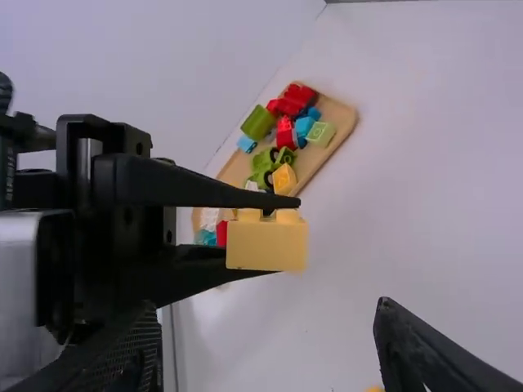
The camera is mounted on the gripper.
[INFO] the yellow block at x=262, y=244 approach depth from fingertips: 1.6in
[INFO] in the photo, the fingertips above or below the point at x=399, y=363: above
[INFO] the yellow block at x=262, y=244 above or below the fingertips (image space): above
